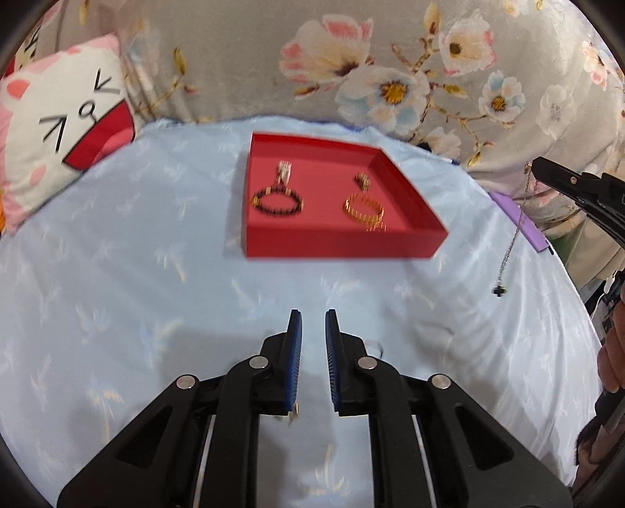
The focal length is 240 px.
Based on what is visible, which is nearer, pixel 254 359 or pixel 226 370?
pixel 254 359

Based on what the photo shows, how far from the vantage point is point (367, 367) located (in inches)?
2.89

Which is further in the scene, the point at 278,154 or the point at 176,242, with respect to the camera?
the point at 278,154

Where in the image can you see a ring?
(376, 346)

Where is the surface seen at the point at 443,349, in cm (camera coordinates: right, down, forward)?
(13.3, 9.8, 20.6)

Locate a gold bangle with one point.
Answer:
(363, 209)

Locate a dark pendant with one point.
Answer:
[499,291]

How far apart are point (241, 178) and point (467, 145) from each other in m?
0.615

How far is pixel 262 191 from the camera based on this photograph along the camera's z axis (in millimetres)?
311

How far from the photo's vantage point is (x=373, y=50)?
0.350 meters

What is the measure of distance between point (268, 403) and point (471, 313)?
0.920 feet

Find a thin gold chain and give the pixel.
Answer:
(516, 235)

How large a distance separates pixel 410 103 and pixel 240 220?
0.484 metres

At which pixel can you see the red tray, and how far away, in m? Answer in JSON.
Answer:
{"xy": [340, 248], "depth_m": 0.249}

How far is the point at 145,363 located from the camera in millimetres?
141

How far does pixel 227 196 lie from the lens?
30.1cm

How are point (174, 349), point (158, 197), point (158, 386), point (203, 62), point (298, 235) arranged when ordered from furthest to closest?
point (203, 62)
point (158, 197)
point (298, 235)
point (174, 349)
point (158, 386)

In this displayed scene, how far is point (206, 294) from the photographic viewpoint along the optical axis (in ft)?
0.655

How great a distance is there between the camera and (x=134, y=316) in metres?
0.163

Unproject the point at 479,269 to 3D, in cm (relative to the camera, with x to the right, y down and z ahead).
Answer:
(26.0, 2.5, 31.1)

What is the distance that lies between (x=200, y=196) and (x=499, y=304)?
1.473 ft

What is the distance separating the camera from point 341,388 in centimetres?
6.8

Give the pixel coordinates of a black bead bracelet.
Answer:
(277,203)
